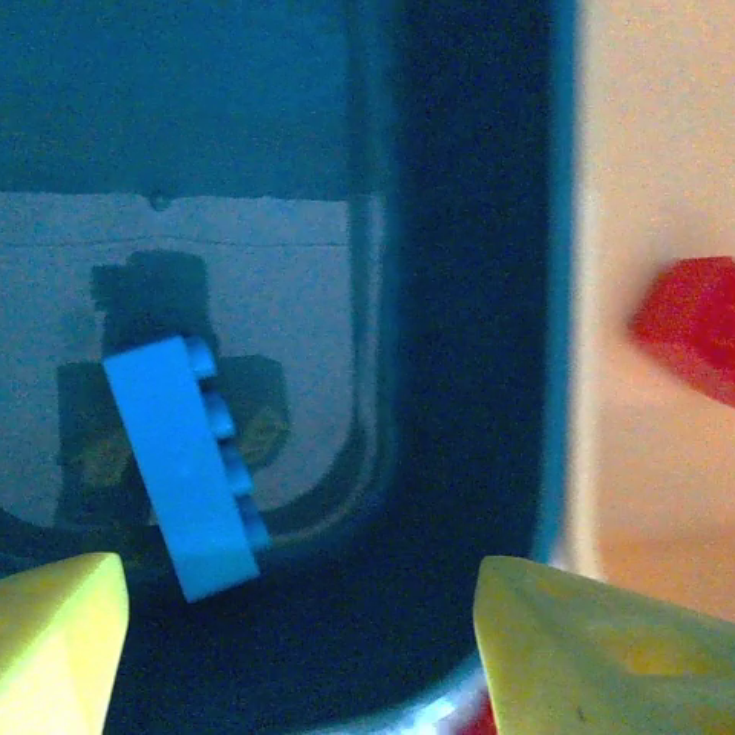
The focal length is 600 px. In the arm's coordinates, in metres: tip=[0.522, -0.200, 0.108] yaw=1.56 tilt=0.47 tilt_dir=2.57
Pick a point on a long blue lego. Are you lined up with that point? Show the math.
Long blue lego: at (179, 427)
Where the gripper would land: (240, 487)
Gap right in the picture ≈ -0.015 m
Gap up in the picture ≈ 0.016 m
Picture right, in the arm's axes = (cos(yaw), sin(yaw)) = (cos(1.56), sin(1.56)) = (0.011, 1.000)
Picture up, in the arm's axes = (-sin(yaw), cos(yaw)) = (-1.000, 0.011)
Move = gap right × picture right + gap up × picture up = -0.015 × (0.011, 1.000) + 0.016 × (-1.000, 0.011) = (-0.016, -0.015) m
New position = tip + move = (0.522, -0.200) + (-0.016, -0.015) = (0.506, -0.215) m
Length of the move = √((-0.016)² + (-0.015)²) = 0.022 m
Lined up (within 0.02 m)? 0.022 ≥ 0.02, so no
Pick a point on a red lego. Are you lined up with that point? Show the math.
Red lego: at (708, 320)
Where the gripper would land: (240, 487)
Gap right in the picture ≈ 0.147 m
Gap up in the picture ≈ 0.041 m
Picture right, in the arm's axes = (cos(yaw), sin(yaw)) = (cos(1.56), sin(1.56)) = (0.011, 1.000)
Picture up, in the arm's axes = (-sin(yaw), cos(yaw)) = (-1.000, 0.011)
Move = gap right × picture right + gap up × picture up = 0.147 × (0.011, 1.000) + 0.041 × (-1.000, 0.011) = (-0.039, 0.147) m
New position = tip + move = (0.522, -0.200) + (-0.039, 0.147) = (0.483, -0.053) m
Length of the move = √((-0.039)² + 0.147²) = 0.152 m
Lined up (within 0.02 m)? 0.152 ≥ 0.02, so no
